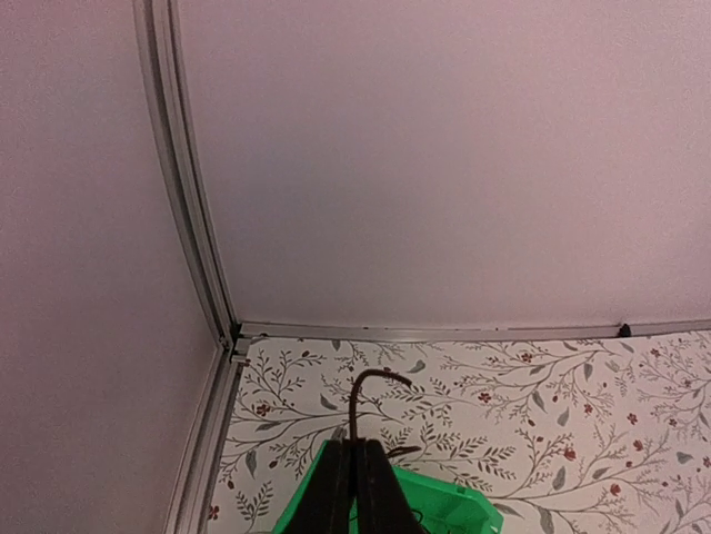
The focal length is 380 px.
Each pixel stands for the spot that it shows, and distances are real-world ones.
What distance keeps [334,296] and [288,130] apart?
0.224 meters

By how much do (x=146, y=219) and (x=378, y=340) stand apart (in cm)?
31.9

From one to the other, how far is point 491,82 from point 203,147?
29.4 cm

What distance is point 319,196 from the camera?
1.306 feet

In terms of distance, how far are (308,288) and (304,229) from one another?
9.0cm

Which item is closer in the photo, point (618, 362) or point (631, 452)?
point (631, 452)

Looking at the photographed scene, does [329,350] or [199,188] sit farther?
[329,350]

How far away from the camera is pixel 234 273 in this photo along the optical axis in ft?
1.545

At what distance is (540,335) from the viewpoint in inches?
19.19

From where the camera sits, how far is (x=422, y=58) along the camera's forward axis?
303mm

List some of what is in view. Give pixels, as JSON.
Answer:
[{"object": "dark brown cable", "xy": [352, 408]}]

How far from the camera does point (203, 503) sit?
32.4 centimetres

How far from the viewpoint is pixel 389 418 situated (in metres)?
0.397

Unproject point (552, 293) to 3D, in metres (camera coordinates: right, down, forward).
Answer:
(0.276, 0.043, 0.472)

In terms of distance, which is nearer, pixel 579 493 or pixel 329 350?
pixel 579 493

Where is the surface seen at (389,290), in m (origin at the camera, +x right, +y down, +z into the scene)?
(0.047, 0.037, 0.479)

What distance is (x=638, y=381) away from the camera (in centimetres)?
41.2

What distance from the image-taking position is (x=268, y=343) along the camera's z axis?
1.566ft
